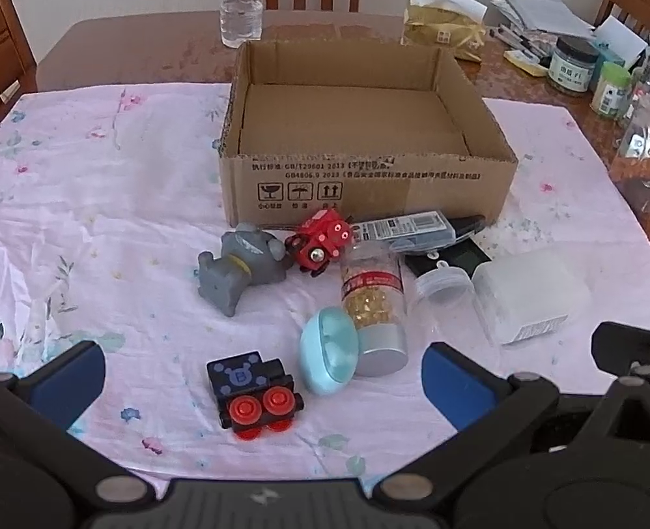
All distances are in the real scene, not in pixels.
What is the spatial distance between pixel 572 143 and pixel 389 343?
17.06 inches

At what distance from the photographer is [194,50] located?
65.7 cm

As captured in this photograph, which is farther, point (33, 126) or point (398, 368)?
point (33, 126)

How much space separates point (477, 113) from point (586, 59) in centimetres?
32.2

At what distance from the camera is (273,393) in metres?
0.29

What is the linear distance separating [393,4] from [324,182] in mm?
1280

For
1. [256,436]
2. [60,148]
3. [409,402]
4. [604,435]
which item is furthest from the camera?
[60,148]

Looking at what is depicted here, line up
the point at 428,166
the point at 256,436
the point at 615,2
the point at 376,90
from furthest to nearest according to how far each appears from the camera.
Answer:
the point at 615,2
the point at 376,90
the point at 428,166
the point at 256,436

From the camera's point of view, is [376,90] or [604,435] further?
[376,90]

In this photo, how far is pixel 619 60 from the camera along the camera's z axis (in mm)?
631

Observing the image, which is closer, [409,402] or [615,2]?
[409,402]

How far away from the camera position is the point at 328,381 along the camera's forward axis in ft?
0.98

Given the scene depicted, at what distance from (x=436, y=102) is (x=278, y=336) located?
1.241ft

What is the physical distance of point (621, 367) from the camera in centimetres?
14.7

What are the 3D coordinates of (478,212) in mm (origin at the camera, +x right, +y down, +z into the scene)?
(141, -46, 427)

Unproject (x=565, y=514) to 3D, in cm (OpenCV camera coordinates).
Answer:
(3.3, 3.4, 5.4)

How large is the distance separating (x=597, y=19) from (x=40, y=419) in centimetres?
183.5

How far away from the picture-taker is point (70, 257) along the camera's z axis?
375 mm

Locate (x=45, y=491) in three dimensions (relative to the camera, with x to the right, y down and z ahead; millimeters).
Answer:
(-37, 32, 53)

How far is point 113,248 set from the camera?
387mm

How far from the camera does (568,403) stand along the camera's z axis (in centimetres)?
9.1

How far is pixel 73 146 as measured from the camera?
0.48m

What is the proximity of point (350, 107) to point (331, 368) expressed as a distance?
0.35 m
